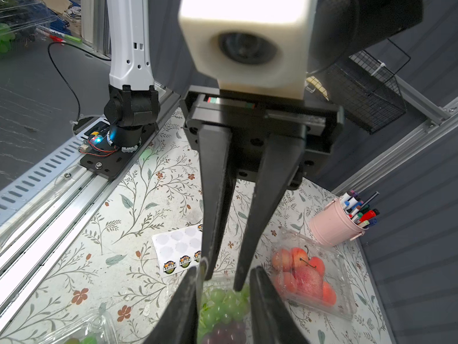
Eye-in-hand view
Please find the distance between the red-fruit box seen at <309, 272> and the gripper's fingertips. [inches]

~14.9 in

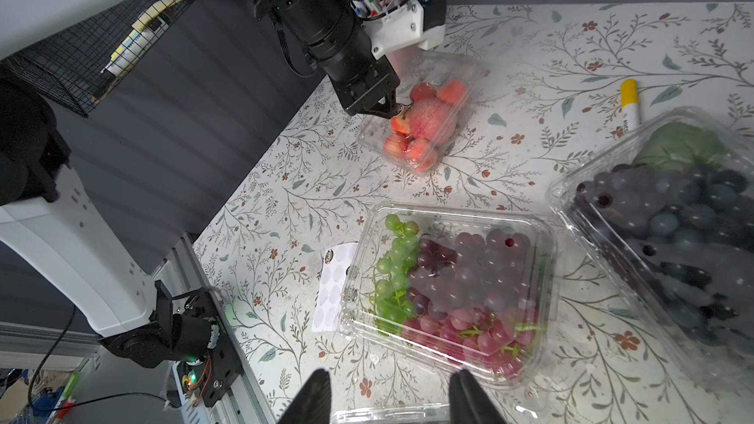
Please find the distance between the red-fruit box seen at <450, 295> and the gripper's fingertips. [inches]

~7.3 in

